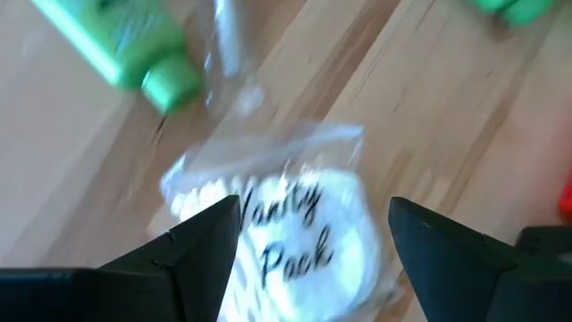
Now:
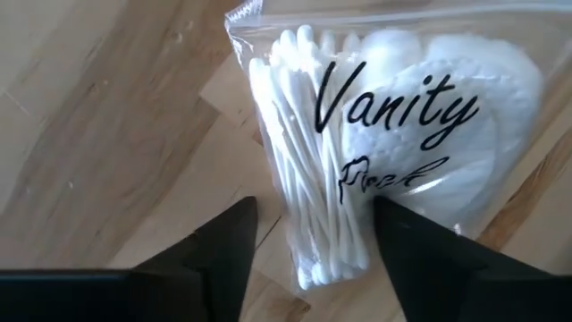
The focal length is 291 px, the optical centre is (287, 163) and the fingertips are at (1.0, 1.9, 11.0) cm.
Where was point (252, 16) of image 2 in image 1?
[177, 175]
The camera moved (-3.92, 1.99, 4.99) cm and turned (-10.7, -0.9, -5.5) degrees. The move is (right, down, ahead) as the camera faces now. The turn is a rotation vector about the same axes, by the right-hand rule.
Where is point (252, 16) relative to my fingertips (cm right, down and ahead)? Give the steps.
Match in image 1: (177, 175)
Lens distortion: small
Without the rotation = (177, 175) rotated by (10.7, 0.9, 5.5) degrees = (183, 110)
Parallax in y = 110 - 16 = 94 px
Pixels from centre = 110 - 163 = -53 px
Depth = (focal length · move down - pixels from centre · move ahead) / parallax = (291 · 1.99 - (-53) · 4.99) / 94 = (579.09 - (-264.47)) / 94 = 843.56 / 94 = 9.0 cm
Right of the camera = (x - centre x) · depth / focal length = (252 - 287) · 9.0 / 291 = -1.1 cm
Down from the camera = (y - centre y) · depth / focal length = (16 - 163) · 9.0 / 291 = -4.5 cm
Offset = (right, down, depth) - fingertips = (-1.1, -4.5, 9.0) - (1.0, 1.9, 11.0) = (-2.1, -6.4, -2.0) cm
Between the fingers? no
